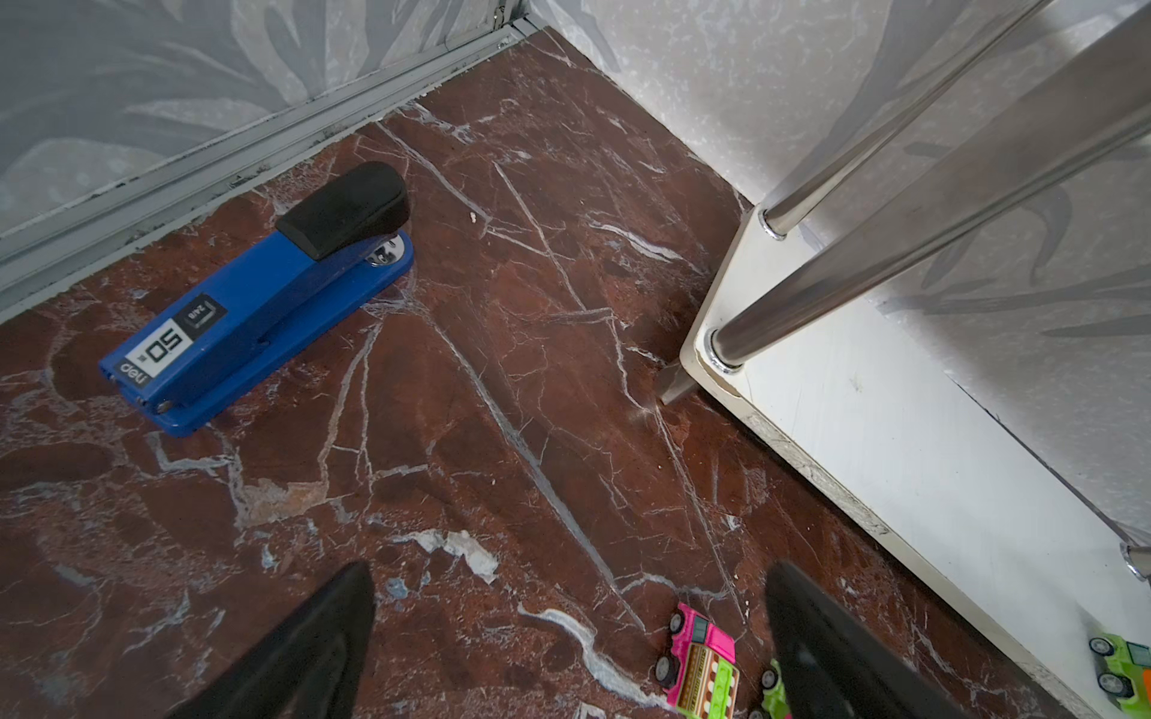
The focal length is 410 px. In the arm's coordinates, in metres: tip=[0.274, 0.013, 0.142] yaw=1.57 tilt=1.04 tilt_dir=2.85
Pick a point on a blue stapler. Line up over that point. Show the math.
Blue stapler: pixel (261, 298)
Going straight down, the gripper lands at: (452, 596)
Gap right in the picture ≈ -0.105 m
Gap up in the picture ≈ 0.108 m
Picture right, in the arm's axes = (cos(yaw), sin(yaw)) = (cos(1.57), sin(1.57)) = (0.001, 1.000)
Picture up, in the arm's axes = (-sin(yaw), cos(yaw)) = (-1.000, 0.001)
Move = gap right × picture right + gap up × picture up = -0.105 × (0.001, 1.000) + 0.108 × (-1.000, 0.001) = (-0.108, -0.105) m
New position = tip + move = (0.274, 0.013) + (-0.108, -0.105) = (0.166, -0.092) m
Distance to move = √((-0.108)² + (-0.105)²) = 0.151 m
Lined up before the move (within 0.02 m)? 0.151 ≥ 0.02, so no
